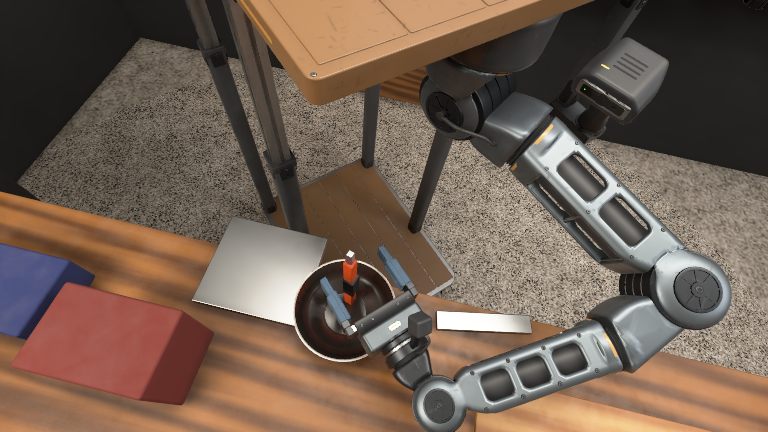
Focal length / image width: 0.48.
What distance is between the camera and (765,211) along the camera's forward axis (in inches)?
82.92

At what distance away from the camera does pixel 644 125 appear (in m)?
2.112

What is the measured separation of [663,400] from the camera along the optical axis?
678 mm

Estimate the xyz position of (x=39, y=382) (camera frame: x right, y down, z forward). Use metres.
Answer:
(-0.557, 0.269, 0.616)

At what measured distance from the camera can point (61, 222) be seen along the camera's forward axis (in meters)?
0.750

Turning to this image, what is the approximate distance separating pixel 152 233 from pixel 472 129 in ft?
2.102

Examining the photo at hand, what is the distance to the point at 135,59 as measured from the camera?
2287 mm

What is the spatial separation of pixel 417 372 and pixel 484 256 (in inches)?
55.12

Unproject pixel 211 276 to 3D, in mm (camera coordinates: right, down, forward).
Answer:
(-320, 112, 705)

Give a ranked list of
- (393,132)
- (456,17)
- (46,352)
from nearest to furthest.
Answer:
(456,17), (46,352), (393,132)

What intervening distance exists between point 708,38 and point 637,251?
1781mm

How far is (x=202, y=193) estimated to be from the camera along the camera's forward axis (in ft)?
6.178

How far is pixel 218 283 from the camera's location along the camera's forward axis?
70.0 centimetres

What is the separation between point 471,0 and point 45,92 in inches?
92.00

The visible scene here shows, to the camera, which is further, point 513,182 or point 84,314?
point 513,182

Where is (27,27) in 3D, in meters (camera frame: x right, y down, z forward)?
(-1.611, -0.852, 1.719)

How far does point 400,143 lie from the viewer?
84.06 inches

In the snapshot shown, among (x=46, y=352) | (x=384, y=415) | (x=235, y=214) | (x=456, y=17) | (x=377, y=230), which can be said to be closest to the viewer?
(x=456, y=17)

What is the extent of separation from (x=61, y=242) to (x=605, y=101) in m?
0.977

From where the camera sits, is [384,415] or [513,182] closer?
[384,415]

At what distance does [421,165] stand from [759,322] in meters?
1.763

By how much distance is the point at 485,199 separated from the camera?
199.8 cm
